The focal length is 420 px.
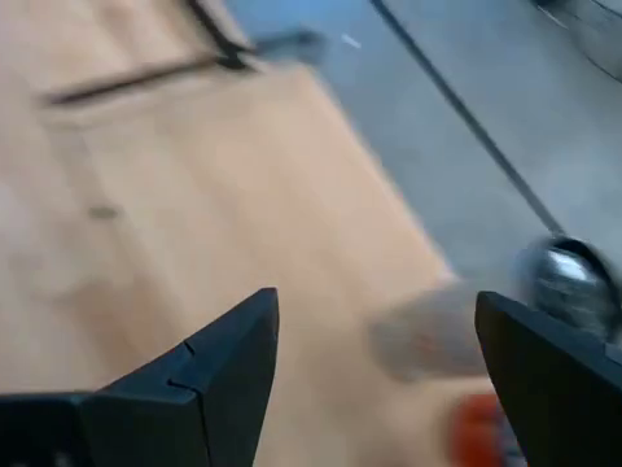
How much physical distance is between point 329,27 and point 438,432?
181.0 centimetres

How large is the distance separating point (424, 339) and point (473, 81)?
2.001 meters

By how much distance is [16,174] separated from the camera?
1.364 feet

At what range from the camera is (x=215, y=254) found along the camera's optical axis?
28.9 cm

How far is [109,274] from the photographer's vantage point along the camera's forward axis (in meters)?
0.407

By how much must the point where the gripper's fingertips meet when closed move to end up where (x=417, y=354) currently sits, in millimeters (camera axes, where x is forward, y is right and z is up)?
(141, 44, -55)

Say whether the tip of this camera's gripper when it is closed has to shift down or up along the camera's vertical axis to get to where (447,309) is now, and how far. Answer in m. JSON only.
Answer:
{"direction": "down", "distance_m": 0.021}

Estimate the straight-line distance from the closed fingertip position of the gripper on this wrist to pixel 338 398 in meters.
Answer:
0.193

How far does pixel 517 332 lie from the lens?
8.2 centimetres

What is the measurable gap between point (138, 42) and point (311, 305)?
396 mm

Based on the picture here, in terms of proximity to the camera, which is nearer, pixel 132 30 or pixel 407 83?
pixel 132 30

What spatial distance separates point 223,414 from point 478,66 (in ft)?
7.386

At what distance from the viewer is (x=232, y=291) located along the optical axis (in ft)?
0.932

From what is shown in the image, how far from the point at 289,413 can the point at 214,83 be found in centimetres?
24.8

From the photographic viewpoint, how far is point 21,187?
41.3cm

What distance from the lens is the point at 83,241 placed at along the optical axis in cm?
41.1

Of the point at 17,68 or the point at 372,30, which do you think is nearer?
the point at 17,68

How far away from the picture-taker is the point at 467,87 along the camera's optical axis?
6.232 ft

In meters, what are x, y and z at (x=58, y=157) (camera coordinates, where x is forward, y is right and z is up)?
(0.432, -0.246, 0.074)

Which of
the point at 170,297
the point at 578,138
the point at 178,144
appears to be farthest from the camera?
the point at 578,138

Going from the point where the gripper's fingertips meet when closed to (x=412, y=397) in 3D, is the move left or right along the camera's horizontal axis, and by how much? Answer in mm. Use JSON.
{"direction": "right", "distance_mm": 52}

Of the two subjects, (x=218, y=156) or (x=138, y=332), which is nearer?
(x=218, y=156)

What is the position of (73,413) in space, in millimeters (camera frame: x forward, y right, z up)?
(37, -20, -15)

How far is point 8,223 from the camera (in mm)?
399

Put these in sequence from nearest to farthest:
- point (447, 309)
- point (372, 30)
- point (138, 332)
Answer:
1. point (447, 309)
2. point (138, 332)
3. point (372, 30)

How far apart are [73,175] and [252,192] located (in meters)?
0.224

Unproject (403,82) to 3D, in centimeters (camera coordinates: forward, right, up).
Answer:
(179.2, 40.5, 65.6)
